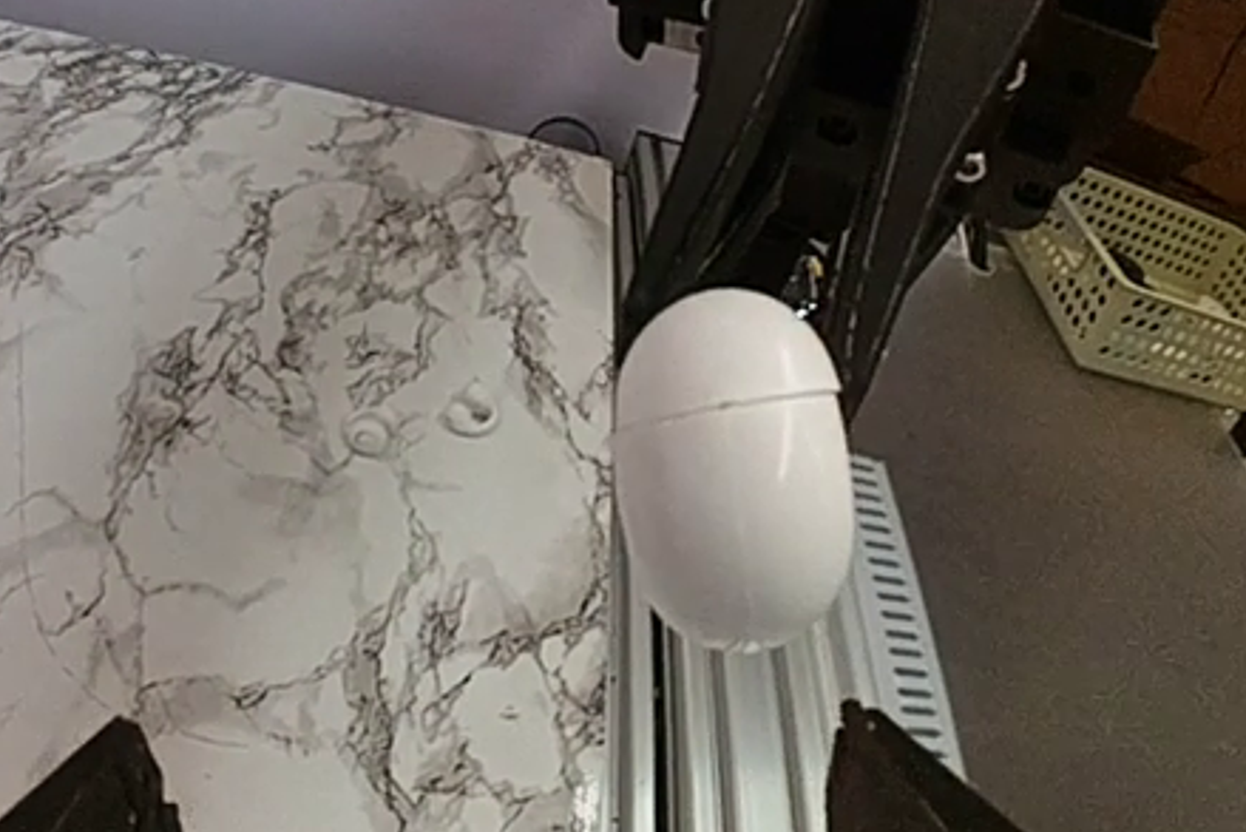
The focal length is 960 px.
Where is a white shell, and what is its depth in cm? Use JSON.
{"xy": [730, 441], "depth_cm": 8.9}
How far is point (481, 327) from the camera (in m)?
0.506
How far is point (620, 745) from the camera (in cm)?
32.2
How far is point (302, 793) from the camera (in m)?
0.282
